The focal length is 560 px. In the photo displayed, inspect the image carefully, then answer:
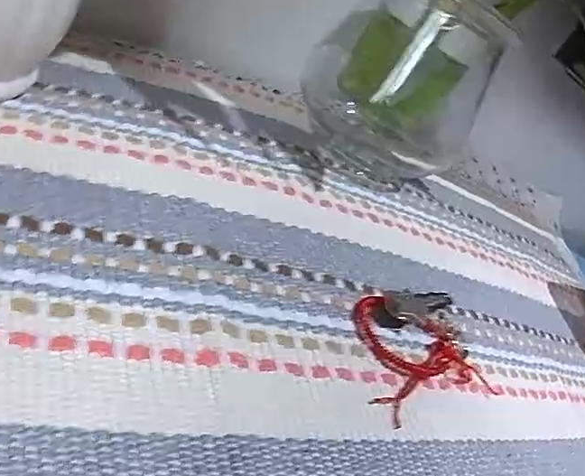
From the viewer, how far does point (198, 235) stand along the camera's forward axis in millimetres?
244

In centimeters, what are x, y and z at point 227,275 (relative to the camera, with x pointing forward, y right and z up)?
(23.5, -2.7, -1.6)

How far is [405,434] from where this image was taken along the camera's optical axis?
0.722ft

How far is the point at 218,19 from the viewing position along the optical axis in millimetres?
396

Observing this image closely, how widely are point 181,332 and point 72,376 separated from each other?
48 millimetres

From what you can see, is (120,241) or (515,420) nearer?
(120,241)

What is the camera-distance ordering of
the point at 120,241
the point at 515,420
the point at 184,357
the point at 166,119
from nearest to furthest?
the point at 184,357 < the point at 120,241 < the point at 515,420 < the point at 166,119

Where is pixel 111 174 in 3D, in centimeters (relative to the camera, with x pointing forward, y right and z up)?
(24.9, -8.2, 3.1)

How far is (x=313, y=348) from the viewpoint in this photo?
0.752 ft

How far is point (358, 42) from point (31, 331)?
0.300 metres

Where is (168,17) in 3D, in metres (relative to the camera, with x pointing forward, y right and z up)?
(0.384, -0.083, 0.166)

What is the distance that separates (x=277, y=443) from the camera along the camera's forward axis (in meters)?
0.181

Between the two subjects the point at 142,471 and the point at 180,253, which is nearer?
the point at 142,471

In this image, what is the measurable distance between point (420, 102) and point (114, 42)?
217 mm

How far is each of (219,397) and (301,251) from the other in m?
0.113

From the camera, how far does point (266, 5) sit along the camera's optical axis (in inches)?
15.76

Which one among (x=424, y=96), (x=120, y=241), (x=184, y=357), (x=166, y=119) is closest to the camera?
(x=184, y=357)

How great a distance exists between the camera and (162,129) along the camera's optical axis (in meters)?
0.305

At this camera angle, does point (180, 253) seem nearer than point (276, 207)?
Yes

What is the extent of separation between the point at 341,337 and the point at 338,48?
22.7 cm

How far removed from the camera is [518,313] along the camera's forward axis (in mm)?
381

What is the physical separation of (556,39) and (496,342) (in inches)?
13.29

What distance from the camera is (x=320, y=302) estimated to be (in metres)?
0.256
